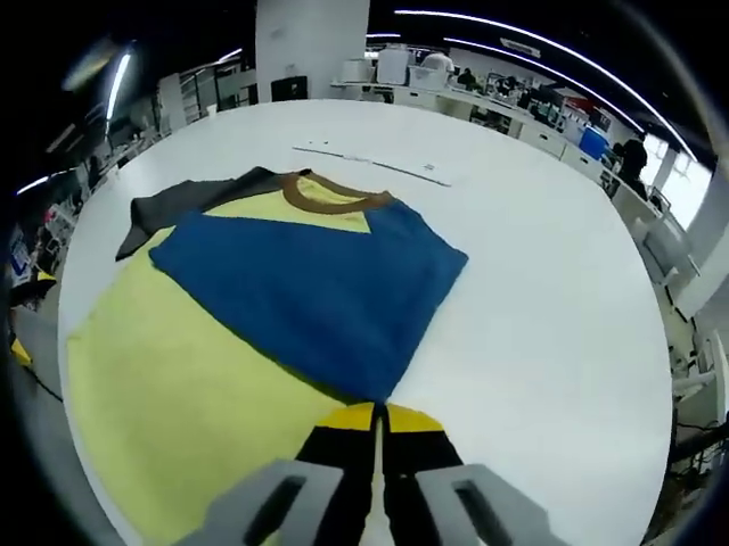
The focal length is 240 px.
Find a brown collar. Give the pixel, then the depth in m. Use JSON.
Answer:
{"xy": [326, 195], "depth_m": 0.254}

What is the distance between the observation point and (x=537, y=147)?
53.63 inches

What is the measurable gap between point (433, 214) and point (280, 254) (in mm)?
166

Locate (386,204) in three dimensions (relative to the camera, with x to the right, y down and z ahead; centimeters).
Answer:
(1.2, -9.4, 24.2)

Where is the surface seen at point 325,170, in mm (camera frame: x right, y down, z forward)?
(-72, -178, 309)

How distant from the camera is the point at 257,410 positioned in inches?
4.78

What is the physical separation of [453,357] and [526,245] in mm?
177

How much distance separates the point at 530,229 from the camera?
0.840 ft

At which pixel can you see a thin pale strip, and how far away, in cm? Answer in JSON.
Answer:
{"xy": [357, 158], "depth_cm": 33.6}

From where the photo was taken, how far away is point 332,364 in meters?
0.138

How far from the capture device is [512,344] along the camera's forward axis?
0.530ft

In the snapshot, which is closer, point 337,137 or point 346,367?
point 346,367

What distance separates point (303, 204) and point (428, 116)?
0.637m

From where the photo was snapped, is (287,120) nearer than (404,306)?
No

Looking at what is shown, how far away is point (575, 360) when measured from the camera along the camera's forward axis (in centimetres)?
15.1

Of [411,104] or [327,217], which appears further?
[411,104]

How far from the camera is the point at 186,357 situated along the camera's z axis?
0.134 m

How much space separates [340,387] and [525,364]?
0.136 m

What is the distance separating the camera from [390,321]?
15.7 cm
